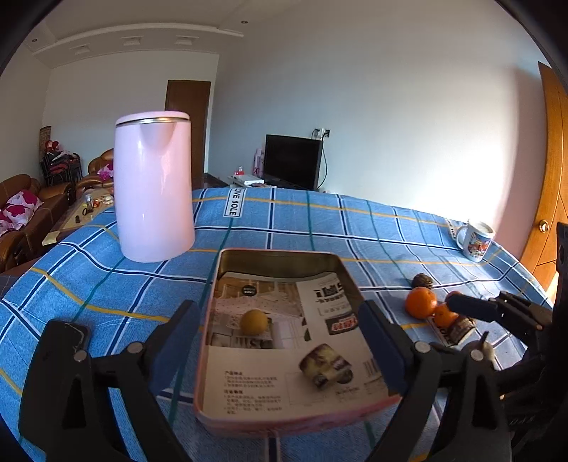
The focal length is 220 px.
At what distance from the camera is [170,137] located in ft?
0.769

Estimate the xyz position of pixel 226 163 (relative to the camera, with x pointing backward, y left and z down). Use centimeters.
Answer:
(-339.3, 86.3, -133.7)

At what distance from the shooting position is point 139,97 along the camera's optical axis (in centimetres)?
261.8

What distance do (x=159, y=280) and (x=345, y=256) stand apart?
296mm

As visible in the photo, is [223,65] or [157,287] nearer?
[157,287]

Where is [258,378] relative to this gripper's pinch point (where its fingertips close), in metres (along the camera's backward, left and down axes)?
(-0.027, 0.016, 0.079)

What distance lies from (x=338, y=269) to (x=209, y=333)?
0.170 m

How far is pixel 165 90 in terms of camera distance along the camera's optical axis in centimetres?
285.5

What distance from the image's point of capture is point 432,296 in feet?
0.749

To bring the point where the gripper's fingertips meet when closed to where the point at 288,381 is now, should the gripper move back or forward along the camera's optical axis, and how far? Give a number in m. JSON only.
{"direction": "forward", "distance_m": 0.027}

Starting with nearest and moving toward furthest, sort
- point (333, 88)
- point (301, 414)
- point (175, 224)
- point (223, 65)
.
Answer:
1. point (301, 414)
2. point (175, 224)
3. point (333, 88)
4. point (223, 65)

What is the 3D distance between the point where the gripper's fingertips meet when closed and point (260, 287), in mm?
140

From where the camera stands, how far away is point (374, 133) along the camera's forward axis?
4.280ft

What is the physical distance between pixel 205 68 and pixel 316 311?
4.735 m

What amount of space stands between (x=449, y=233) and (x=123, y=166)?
764 mm

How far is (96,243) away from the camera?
0.863ft

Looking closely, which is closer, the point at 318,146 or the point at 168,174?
the point at 168,174

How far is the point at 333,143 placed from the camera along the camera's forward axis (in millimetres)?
1619

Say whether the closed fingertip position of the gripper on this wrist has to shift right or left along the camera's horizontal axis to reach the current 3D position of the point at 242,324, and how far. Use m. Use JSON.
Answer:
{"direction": "left", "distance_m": 0.034}

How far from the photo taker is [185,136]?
0.261 metres

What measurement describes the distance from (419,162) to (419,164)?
1.4cm

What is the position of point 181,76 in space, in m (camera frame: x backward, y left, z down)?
(-2.893, 1.814, -3.131)

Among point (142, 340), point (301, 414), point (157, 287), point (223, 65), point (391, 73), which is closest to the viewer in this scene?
point (301, 414)

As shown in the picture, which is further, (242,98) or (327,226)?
(242,98)

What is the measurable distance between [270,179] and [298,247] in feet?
6.213

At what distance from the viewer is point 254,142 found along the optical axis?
2.602 m

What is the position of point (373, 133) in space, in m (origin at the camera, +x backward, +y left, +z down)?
(-1.305, -0.689, -0.787)
